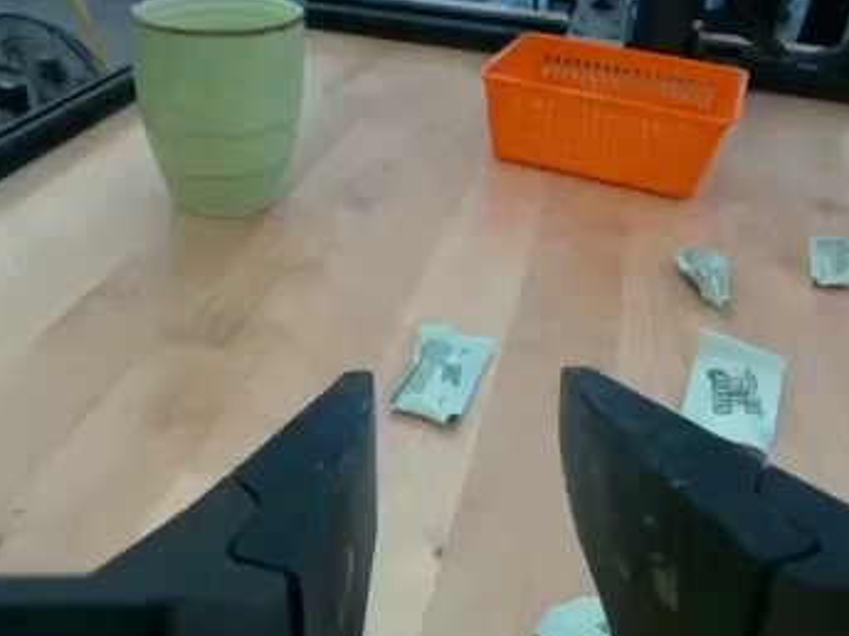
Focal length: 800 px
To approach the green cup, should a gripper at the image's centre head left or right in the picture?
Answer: left
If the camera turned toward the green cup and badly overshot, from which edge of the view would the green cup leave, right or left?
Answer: right
